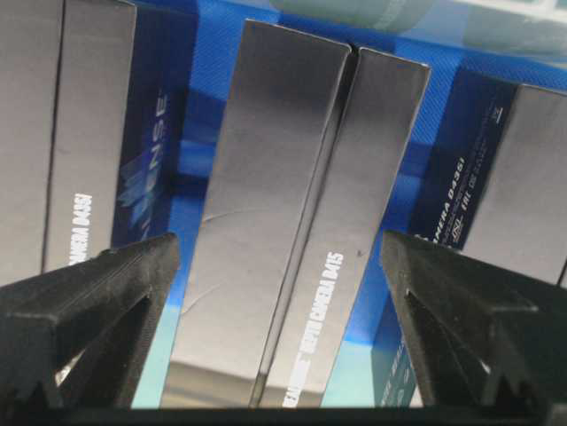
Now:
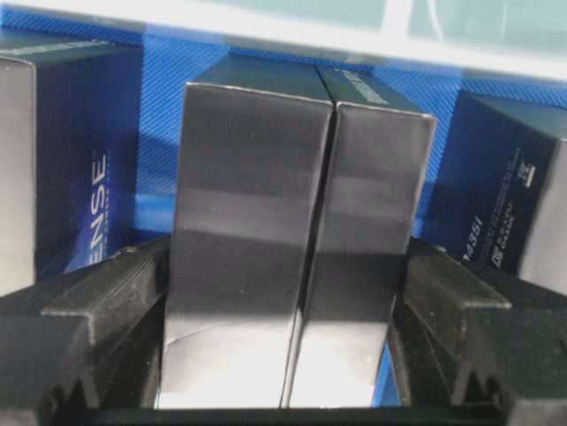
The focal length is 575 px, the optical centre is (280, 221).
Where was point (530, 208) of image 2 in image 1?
[497, 138]
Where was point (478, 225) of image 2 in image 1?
[461, 164]
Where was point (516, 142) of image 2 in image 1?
[493, 94]
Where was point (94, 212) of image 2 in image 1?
[154, 140]
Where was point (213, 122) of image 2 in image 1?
[266, 54]
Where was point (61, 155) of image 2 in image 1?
[142, 82]
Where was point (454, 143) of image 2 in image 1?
[449, 110]
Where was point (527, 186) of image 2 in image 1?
[496, 124]
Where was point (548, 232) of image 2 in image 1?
[509, 155]
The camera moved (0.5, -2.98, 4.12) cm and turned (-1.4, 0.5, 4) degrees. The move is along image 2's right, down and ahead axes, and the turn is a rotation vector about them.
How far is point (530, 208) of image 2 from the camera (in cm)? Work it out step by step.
Match in image 1: (497, 138)
Lens distortion: small
Corrected for the turn = (497, 138) rotated by (1.4, -0.5, -4) degrees = (485, 109)
Disparity in y = 109 − 208 = -99 px
Pixels from centre = 109 − 221 = -112 px
Depth = (focal length × move down − pixels from centre × move ahead) / disparity = (575 × (-2.98) − (-112) × 4.12) / (-99) = (-1713.5 − (-461.44)) / (-99) = -1252.06 / (-99) = 12.6 cm
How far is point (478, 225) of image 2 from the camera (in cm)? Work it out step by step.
Match in image 1: (461, 164)
Lens distortion: small
Corrected for the turn = (461, 164) rotated by (1.4, -0.5, -4) degrees = (451, 138)
Disparity in y = 138 − 225 = -87 px
Pixels from centre = 138 − 221 = -83 px
Depth = (focal length × move down − pixels from centre × move ahead) / disparity = (575 × (-2.98) − (-83) × 4.12) / (-87) = (-1713.5 − (-341.96)) / (-87) = -1371.54 / (-87) = 15.8 cm
